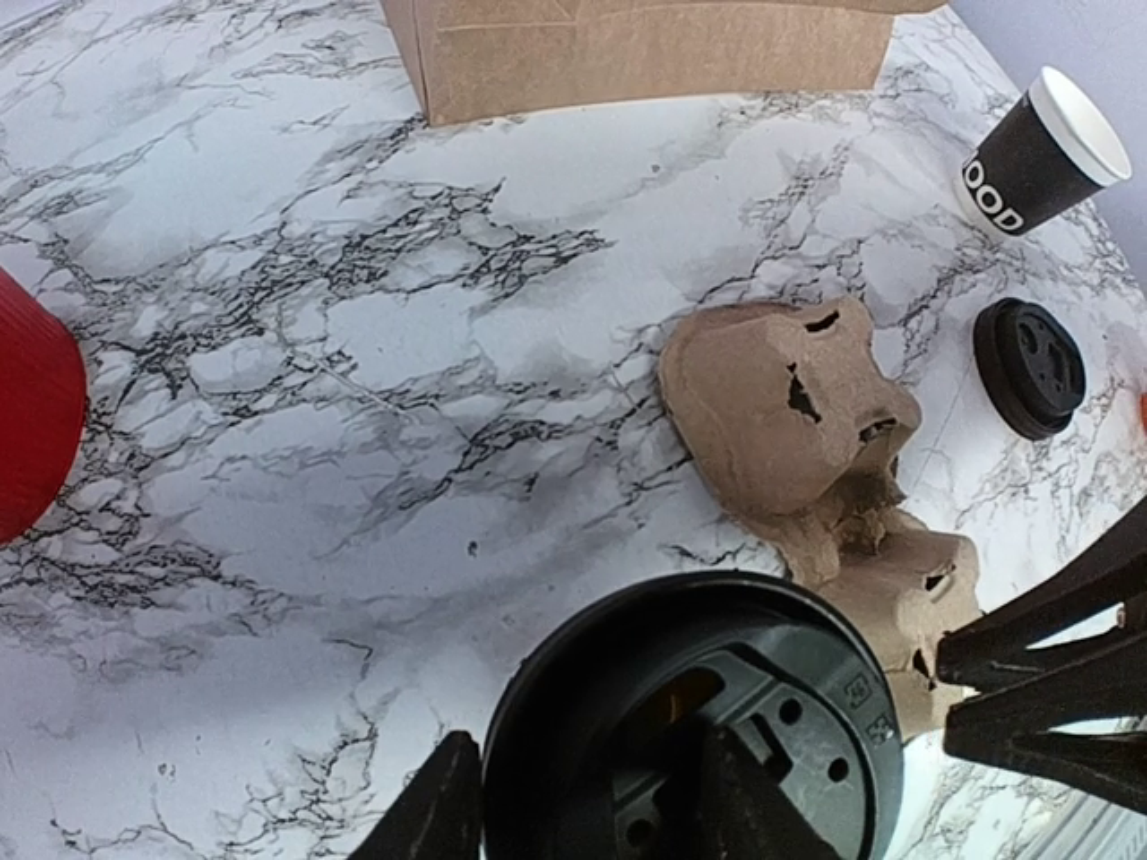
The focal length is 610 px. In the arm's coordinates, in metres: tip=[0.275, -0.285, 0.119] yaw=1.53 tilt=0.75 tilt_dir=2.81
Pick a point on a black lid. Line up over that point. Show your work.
Black lid: at (1029, 359)
Going straight down, the gripper lands at: (590, 756)
Gap right in the picture ≈ 0.282 m
Gap up in the picture ≈ 0.143 m
Picture right, in the arm's axes = (cos(yaw), sin(yaw)) = (cos(1.53), sin(1.53)) = (0.041, 0.999)
Picture up, in the arm's axes = (-sin(yaw), cos(yaw)) = (-0.999, 0.041)
Move = gap right * picture right + gap up * picture up = 0.282 * (0.041, 0.999) + 0.143 * (-0.999, 0.041) = (-0.131, 0.288) m
Goal = tip + move = (0.275, -0.285) + (-0.131, 0.288) = (0.144, 0.003) m
Distance to move = sqrt((-0.131)^2 + 0.288^2) = 0.316 m
Lined up to begin with (within 0.02 m)? 0.316 >= 0.02, so no
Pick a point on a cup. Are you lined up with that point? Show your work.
Cup: at (1052, 153)
Going straight down, the gripper lands at: (590, 756)
Gap right in the picture ≈ 0.297 m
Gap up in the picture ≈ 0.256 m
Picture right, in the arm's axes = (cos(yaw), sin(yaw)) = (cos(1.53), sin(1.53)) = (0.041, 0.999)
Picture up, in the arm's axes = (-sin(yaw), cos(yaw)) = (-0.999, 0.041)
Move = gap right * picture right + gap up * picture up = 0.297 * (0.041, 0.999) + 0.256 * (-0.999, 0.041) = (-0.244, 0.307) m
Goal = tip + move = (0.275, -0.285) + (-0.244, 0.307) = (0.031, 0.022) m
Distance to move = sqrt((-0.244)^2 + 0.307^2) = 0.392 m
Lined up (within 0.02 m)? 0.392 >= 0.02, so no
